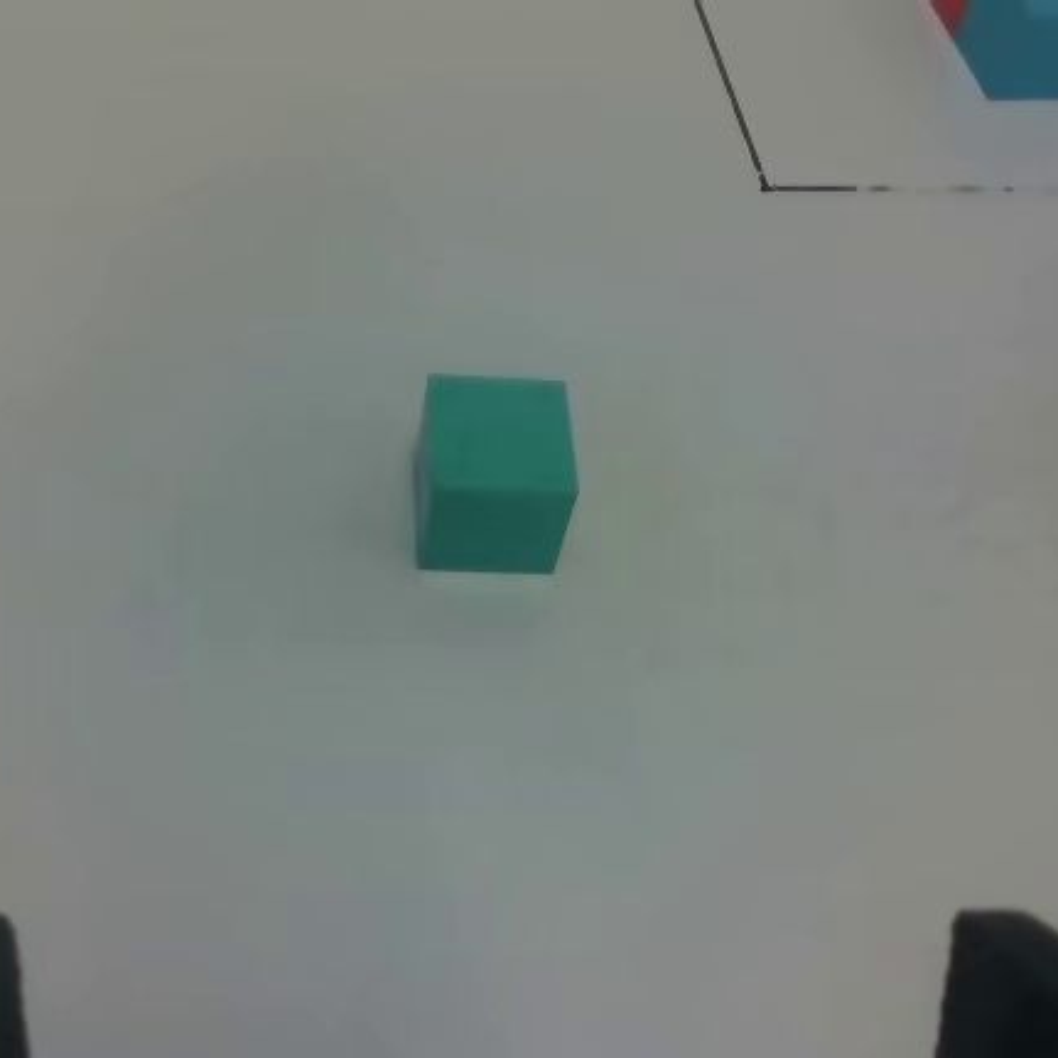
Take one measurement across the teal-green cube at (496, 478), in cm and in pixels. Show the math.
Physical size ≈ 5.4 cm
Edge pixels: (493, 569), (500, 378)
Apparent size = sqrt((500 - 493)^2 + (569 - 378)^2) = 191 px
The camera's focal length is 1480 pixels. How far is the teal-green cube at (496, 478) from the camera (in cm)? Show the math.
Depth = focal length * physical size / apparent size = 1480 * 5.4 / 191 = 41.8 cm
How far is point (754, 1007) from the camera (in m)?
0.364
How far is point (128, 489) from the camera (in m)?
0.433
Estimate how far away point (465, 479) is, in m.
0.394
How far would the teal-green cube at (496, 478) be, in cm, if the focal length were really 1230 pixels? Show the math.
Depth = focal length * physical size / apparent size = 1230 * 5.4 / 191 = 34.8 cm
